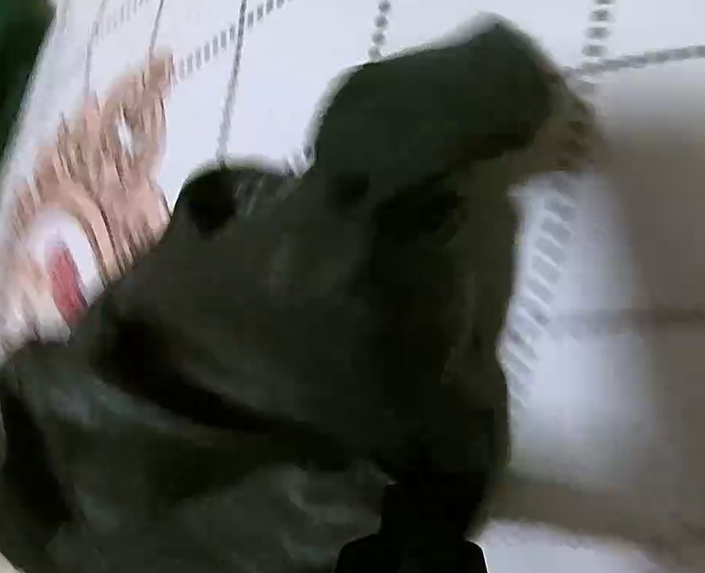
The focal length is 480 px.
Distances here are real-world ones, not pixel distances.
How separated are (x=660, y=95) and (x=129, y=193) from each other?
194mm

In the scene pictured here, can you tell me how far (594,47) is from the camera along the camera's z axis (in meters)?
0.093

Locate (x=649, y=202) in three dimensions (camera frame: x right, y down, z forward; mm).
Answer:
(66, -22, 93)

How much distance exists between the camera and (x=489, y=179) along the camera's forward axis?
11.0 cm

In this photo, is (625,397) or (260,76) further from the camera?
(260,76)

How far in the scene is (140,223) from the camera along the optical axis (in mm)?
188

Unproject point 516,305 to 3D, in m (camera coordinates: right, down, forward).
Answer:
(0.039, 0.004, 0.111)

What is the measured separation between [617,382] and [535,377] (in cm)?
2.1

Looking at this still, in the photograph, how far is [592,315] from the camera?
10.2 cm

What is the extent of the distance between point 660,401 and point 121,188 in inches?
8.48

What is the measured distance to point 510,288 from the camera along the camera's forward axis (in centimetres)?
11.1

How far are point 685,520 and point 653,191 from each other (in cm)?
8.4

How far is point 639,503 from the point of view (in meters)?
0.097

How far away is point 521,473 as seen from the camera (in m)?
0.114

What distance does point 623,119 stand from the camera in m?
0.092

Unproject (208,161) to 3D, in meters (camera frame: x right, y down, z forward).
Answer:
(-0.050, -0.044, 0.158)

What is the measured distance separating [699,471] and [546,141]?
89 millimetres

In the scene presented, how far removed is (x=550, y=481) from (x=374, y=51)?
12.5 centimetres

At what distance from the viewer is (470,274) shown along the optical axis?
111mm

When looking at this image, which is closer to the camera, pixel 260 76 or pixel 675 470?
pixel 675 470
